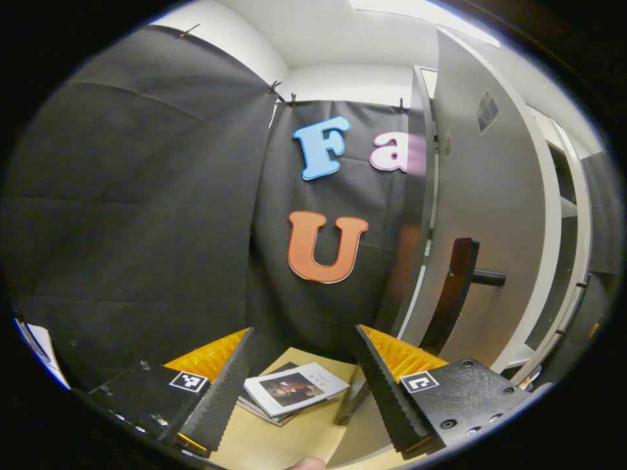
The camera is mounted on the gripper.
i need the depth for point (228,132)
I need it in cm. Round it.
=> 65
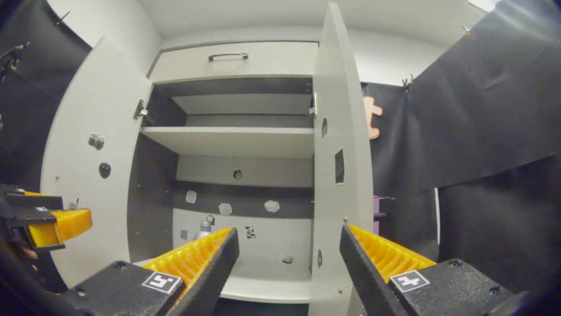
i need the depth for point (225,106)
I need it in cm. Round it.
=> 68
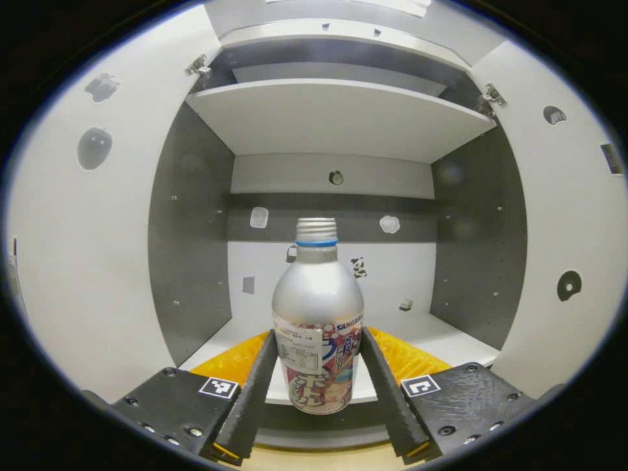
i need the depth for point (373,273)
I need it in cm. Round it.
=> 43
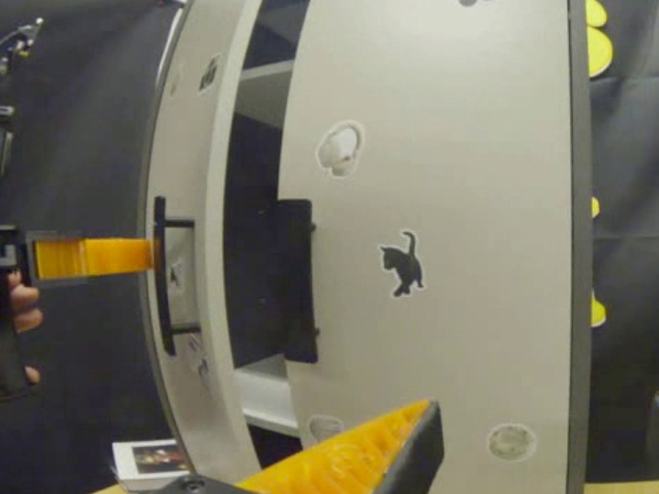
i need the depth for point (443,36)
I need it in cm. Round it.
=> 36
